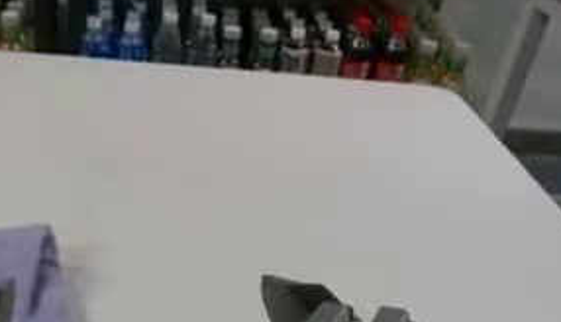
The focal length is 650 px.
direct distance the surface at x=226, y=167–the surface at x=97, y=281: 15.1 cm.
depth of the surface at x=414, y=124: 56.6 cm.
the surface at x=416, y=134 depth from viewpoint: 55.1 cm.
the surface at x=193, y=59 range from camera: 143.2 cm.
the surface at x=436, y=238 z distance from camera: 42.4 cm.
